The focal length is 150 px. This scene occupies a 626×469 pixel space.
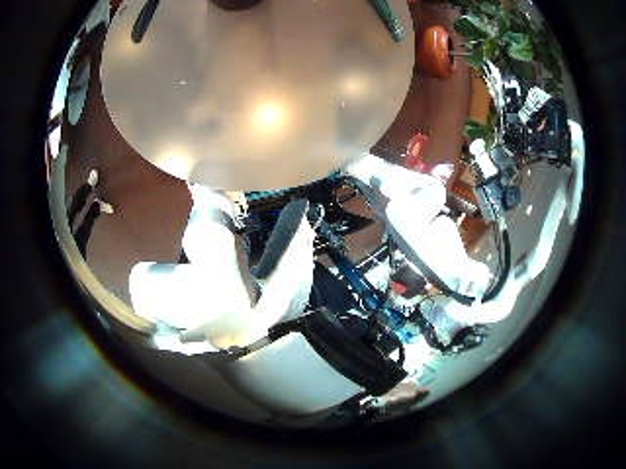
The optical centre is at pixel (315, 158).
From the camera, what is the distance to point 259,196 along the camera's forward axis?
1.278 ft

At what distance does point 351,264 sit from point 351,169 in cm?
48.7

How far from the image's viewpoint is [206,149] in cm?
23.7

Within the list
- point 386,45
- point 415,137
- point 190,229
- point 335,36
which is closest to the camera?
point 190,229

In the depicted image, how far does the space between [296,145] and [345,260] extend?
62.5 cm

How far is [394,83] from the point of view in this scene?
0.39 m

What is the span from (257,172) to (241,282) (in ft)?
0.68

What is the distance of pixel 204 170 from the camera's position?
0.25 m

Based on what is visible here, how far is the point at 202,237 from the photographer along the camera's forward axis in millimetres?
167

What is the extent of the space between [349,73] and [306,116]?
0.15 meters

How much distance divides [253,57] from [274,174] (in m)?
0.24

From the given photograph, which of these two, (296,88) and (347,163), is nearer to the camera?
(296,88)

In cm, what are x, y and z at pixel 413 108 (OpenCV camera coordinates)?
(131.3, -67.6, 169.1)

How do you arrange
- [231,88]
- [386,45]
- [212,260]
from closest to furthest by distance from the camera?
[212,260], [231,88], [386,45]

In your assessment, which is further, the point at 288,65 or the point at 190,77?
the point at 288,65

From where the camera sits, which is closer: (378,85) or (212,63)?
(212,63)

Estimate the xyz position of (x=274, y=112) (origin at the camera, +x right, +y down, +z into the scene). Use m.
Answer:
(-0.079, -0.091, 0.276)

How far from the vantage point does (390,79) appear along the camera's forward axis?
381 mm

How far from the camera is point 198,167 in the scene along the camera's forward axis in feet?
0.78

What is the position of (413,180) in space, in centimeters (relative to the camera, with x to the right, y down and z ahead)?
(23.2, 5.2, 30.8)

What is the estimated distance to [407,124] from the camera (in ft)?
5.69

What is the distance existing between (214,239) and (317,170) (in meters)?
0.27

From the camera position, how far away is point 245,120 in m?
0.26
